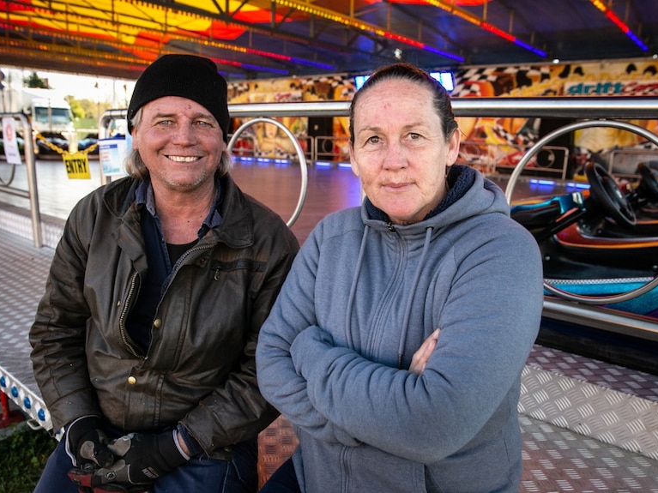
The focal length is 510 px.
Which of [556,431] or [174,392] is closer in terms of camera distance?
[174,392]

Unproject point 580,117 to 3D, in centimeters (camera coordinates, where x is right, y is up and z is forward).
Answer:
(79, 40, 161)

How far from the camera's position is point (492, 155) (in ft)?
49.4

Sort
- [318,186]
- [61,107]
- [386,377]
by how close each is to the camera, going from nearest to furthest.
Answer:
1. [386,377]
2. [318,186]
3. [61,107]

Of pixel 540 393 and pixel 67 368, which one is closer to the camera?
pixel 67 368

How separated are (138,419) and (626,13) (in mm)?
10824

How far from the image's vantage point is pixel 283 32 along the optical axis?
12.0 meters

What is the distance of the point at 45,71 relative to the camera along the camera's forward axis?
17.2 metres

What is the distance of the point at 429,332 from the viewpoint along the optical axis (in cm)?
102

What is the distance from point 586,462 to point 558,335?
695 millimetres

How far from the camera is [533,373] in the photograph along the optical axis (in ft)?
5.72

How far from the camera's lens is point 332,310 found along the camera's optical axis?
1.12 metres

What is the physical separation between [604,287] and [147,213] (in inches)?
77.0

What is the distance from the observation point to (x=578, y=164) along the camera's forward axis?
13522 millimetres

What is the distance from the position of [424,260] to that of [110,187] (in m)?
0.94

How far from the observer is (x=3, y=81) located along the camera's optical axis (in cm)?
2033

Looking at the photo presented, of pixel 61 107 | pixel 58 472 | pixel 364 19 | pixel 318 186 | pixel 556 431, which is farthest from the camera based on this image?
pixel 61 107

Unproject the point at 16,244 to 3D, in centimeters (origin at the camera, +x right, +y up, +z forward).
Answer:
(-240, 1, 389)

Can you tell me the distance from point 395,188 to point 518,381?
469mm

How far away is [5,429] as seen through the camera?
2.51 metres

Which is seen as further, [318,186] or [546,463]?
[318,186]

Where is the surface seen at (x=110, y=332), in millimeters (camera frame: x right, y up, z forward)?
(-571, -224, 1322)

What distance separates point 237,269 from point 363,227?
1.23 ft
